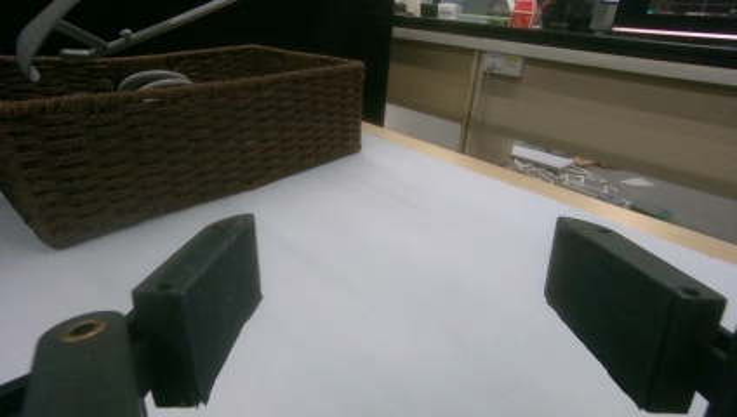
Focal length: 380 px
**what is distance of the spot at pixel (115,150) to the camera**
331 mm

**Depth reading at the spot at pixel (49,75)?**
476 mm

**Estimate the distance between the camera and the spot at pixel (272,209).**
401 mm

